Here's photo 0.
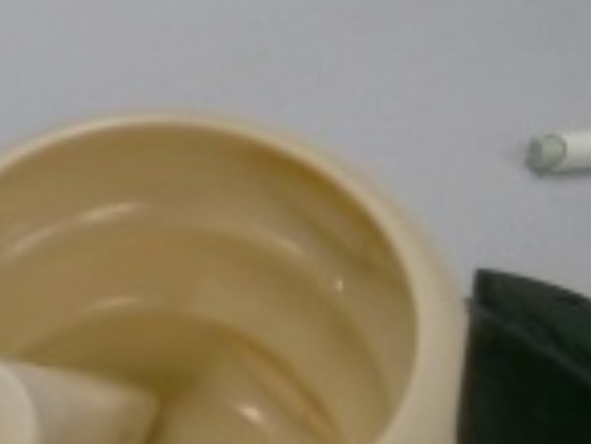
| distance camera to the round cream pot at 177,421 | 22.8 cm |
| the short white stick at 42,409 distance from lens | 16.4 cm |
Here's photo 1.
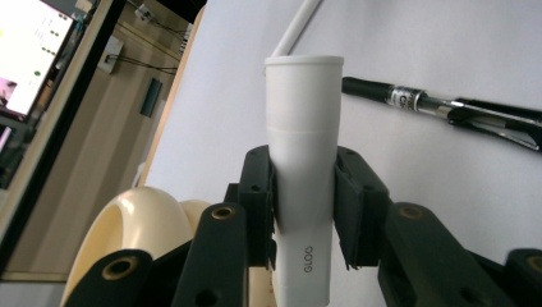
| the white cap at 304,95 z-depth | 7.9 cm |
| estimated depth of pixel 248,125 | 27.0 cm |
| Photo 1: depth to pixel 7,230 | 82.1 cm |
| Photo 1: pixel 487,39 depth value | 14.0 cm |
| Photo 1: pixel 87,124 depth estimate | 124.7 cm |
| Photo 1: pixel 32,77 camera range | 151.4 cm |
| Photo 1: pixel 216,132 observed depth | 31.1 cm |
